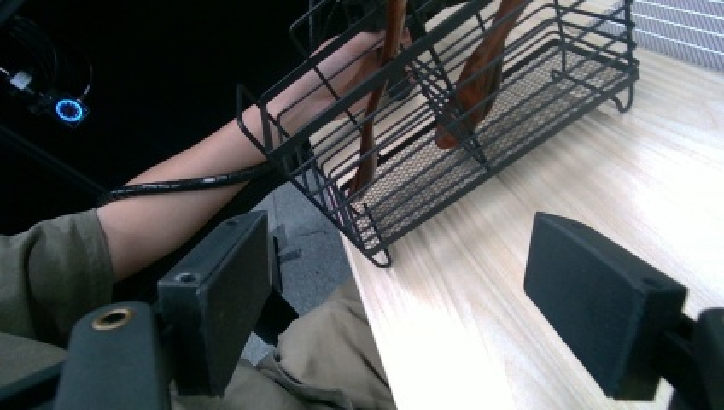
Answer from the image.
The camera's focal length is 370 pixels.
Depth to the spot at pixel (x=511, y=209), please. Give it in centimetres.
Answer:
24.7
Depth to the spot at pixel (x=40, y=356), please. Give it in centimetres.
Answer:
27.8
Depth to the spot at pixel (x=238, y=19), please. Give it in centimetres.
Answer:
100.2
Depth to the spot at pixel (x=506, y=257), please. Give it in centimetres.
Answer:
22.9
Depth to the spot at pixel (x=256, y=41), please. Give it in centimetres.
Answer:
105.4
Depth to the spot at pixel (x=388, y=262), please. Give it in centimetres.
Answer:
27.0
